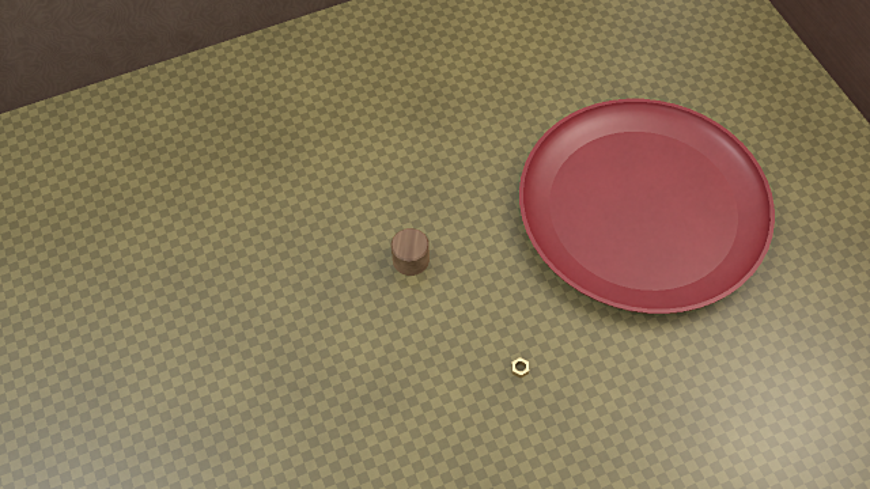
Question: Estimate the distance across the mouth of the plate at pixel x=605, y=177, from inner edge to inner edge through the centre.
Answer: 8.1 inches

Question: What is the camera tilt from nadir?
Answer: 30 degrees

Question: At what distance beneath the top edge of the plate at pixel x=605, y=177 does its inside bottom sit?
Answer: 0.5 inches

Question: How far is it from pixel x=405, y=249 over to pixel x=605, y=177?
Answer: 7.6 inches

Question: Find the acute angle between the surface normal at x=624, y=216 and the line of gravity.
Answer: 0 degrees

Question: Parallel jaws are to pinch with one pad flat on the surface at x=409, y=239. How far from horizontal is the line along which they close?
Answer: 90 degrees

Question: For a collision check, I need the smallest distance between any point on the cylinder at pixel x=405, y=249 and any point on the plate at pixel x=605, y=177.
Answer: 3.2 inches

